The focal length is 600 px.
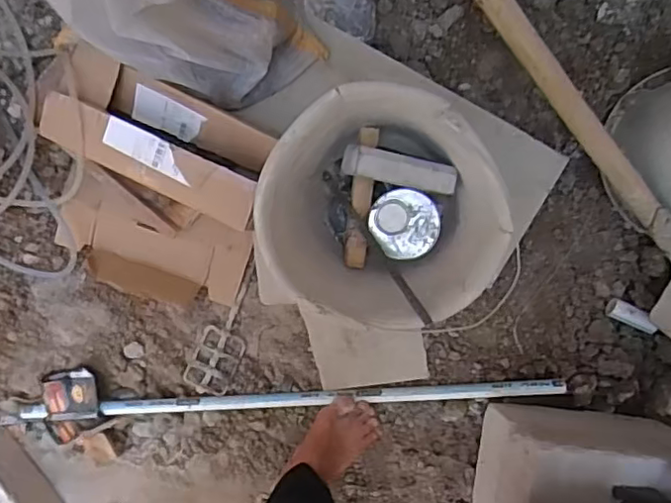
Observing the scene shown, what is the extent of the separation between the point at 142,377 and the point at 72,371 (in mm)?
111

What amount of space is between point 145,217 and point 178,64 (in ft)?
0.814

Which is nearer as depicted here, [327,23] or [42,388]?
[327,23]

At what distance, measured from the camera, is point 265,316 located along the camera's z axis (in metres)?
0.976

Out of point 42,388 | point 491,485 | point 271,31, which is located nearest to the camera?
point 271,31

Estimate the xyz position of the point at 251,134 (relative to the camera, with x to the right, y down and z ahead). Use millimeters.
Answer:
(-124, -173, 890)

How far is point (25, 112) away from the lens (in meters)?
0.937

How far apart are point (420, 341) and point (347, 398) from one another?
0.486 feet

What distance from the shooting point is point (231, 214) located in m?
0.819

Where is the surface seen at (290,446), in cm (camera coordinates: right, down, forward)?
(-7.6, 32.7, 101.3)

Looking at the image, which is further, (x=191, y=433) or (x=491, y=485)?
(x=191, y=433)

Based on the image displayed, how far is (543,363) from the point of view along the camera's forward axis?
37.40 inches

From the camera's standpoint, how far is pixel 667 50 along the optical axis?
0.916 m

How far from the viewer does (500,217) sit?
71.8 cm

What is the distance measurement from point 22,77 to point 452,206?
2.256 feet

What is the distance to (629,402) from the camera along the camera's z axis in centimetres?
95.4

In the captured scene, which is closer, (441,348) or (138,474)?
(441,348)

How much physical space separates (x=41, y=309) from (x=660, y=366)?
1.021 m

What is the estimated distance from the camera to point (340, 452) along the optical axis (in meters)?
0.988

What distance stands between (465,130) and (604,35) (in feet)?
1.277

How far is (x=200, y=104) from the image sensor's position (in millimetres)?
865

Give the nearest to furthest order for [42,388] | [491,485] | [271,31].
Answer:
[271,31]
[491,485]
[42,388]

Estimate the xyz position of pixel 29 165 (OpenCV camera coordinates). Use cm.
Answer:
(-46.4, -13.0, 92.2)
